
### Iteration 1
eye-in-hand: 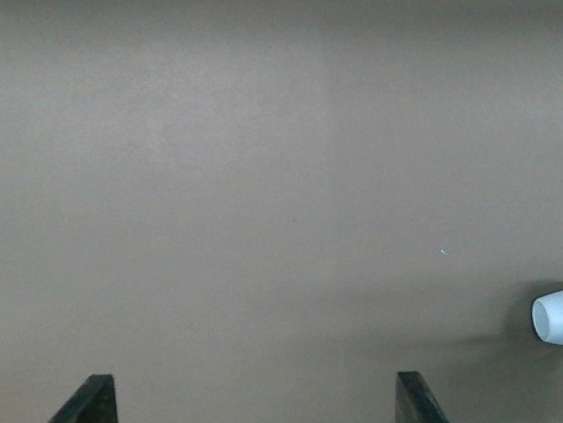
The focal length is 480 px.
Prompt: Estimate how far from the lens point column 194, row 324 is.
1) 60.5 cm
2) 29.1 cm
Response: 1)

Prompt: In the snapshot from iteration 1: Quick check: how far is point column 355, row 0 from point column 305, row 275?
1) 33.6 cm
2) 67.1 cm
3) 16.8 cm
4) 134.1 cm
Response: 1)


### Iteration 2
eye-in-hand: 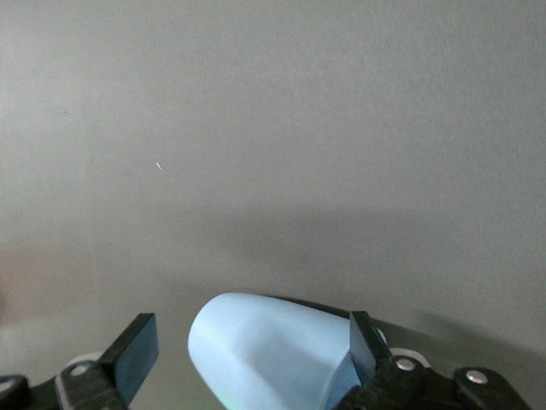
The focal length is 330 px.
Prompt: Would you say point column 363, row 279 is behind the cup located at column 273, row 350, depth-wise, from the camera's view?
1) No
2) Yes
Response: 2)

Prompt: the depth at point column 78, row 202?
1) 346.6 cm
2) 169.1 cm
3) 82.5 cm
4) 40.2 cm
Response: 4)

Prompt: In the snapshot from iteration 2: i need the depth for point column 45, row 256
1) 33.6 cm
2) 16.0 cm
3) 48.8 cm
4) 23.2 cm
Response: 3)

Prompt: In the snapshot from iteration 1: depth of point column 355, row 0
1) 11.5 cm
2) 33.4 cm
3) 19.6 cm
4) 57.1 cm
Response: 4)

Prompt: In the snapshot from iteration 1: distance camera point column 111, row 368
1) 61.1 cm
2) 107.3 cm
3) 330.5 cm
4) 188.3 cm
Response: 1)

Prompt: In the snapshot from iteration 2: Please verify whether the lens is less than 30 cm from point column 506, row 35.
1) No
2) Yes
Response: 2)

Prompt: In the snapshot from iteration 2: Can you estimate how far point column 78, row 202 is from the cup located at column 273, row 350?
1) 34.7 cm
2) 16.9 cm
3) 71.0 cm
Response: 1)

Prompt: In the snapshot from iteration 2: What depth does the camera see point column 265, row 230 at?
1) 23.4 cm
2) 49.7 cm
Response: 1)

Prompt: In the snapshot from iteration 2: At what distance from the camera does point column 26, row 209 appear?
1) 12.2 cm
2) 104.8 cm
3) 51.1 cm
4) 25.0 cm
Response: 3)

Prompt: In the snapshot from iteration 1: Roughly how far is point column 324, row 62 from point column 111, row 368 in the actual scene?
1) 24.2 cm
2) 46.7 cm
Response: 2)

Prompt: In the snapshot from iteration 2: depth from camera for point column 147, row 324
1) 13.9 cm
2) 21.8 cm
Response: 1)

